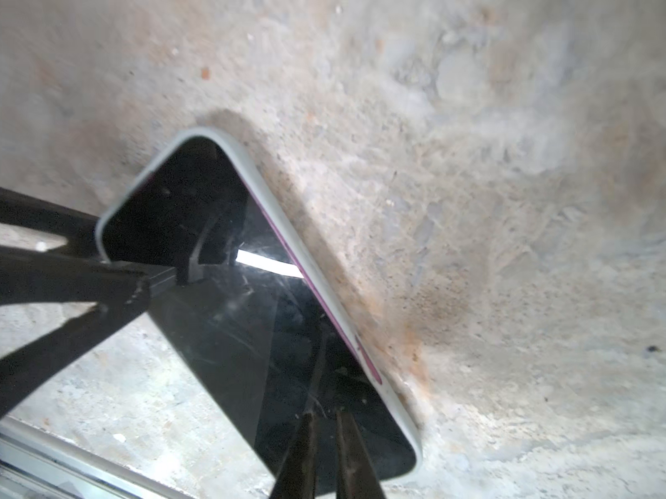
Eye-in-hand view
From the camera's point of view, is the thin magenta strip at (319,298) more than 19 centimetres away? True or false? False
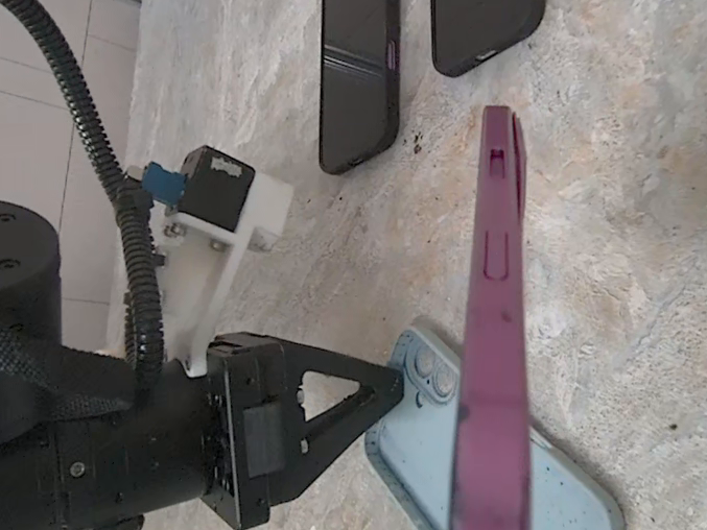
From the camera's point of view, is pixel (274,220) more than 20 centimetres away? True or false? True
